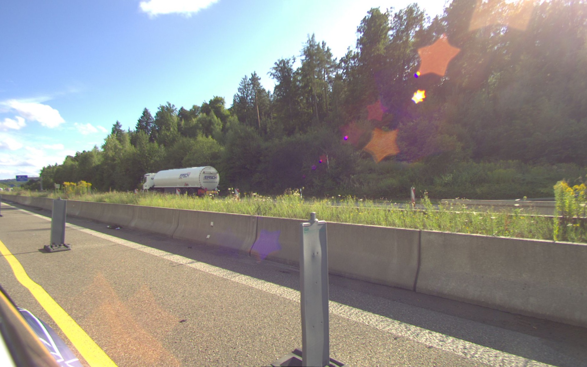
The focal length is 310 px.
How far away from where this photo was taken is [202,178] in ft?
94.4

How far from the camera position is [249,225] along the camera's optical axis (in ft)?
22.3

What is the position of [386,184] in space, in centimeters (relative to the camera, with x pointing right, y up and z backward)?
(867, -19, -2700)

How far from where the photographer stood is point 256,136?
42.3m

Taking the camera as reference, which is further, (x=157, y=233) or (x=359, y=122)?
(x=359, y=122)

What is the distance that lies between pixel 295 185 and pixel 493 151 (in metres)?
24.2

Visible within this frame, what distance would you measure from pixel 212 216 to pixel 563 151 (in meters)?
31.8

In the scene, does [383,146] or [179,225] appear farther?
[383,146]

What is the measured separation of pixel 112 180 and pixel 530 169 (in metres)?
80.2

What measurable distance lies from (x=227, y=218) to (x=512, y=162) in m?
30.4

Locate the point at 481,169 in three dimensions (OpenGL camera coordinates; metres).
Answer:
(17.89, 1.17, -28.28)

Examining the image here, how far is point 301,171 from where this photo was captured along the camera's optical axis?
36.0m

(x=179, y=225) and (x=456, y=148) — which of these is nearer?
(x=179, y=225)

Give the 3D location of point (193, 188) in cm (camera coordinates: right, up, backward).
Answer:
(-935, -57, -2985)

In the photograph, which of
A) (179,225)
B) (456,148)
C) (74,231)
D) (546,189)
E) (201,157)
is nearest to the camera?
(179,225)

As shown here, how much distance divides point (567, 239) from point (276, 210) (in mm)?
4941

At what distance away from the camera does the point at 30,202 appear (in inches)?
1125

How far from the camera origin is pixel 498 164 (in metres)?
28.7

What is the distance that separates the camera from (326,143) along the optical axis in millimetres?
34547

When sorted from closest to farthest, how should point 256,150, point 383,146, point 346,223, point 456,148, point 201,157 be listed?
point 346,223 → point 456,148 → point 383,146 → point 256,150 → point 201,157

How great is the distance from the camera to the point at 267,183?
38.6 metres

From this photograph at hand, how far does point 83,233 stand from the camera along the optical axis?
10.3m

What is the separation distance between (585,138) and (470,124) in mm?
14882
